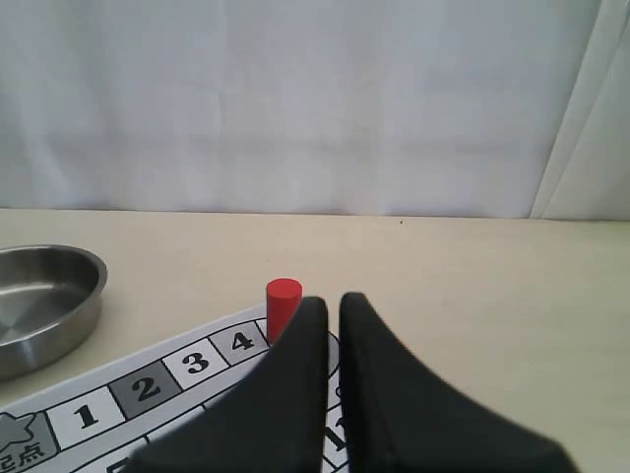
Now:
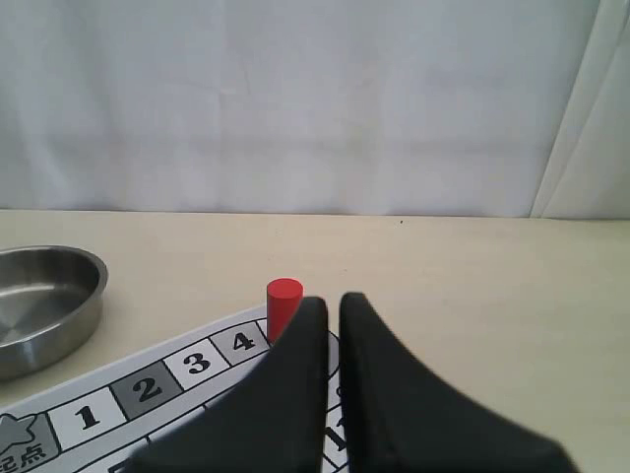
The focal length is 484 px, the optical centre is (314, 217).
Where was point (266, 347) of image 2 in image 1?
[265, 347]
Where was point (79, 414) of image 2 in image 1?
[77, 413]
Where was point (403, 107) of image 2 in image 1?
[402, 108]
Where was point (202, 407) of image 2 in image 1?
[201, 407]
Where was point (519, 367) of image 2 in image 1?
[518, 367]
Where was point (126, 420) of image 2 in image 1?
[125, 419]
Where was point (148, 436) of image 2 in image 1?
[146, 435]
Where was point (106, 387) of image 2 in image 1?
[105, 387]
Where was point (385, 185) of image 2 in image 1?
[385, 186]
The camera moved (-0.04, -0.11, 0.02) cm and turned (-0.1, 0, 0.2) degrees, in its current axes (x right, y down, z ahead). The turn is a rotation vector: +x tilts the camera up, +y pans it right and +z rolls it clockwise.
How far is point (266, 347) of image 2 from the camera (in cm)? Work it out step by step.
Match in image 1: (265, 347)
Lens distortion: small
With the camera's turn undone = (265, 347) rotated by (0.1, 0, -0.2) degrees = (265, 346)
Shift in x = 265 - 266 = -1 px, too small to triangulate
Estimated depth: about 45.4 cm
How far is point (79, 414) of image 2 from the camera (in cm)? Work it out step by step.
Match in image 1: (77, 413)
Lens distortion: small
With the camera's turn undone = (77, 413) rotated by (0.1, 0, -0.2) degrees = (78, 413)
Shift in x = 78 - 79 = -1 px, too small to triangulate
Estimated depth: about 38.0 cm
